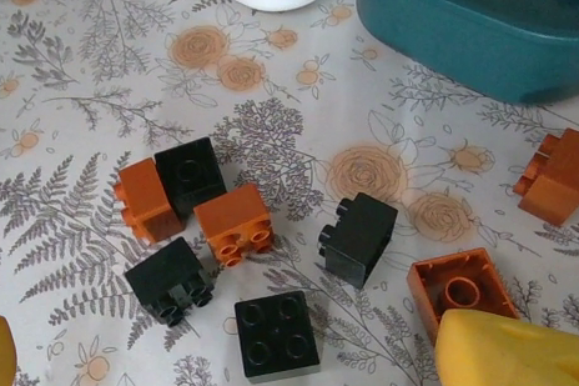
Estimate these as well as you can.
(1) If you scanned the image starting at its right edge, which would you reach last, the studs-up black lego located at (275, 330) or the brown-orange lego located at (555, 184)?
Options: the studs-up black lego | the brown-orange lego
Solution: the studs-up black lego
(2) Suppose this photo were printed on window glass so it reads correctly from indoors. Seen from outdoors, is the studs-up black lego located at (275, 330) to the left or right of the brown-orange lego located at (555, 184)?
Options: left | right
Solution: right
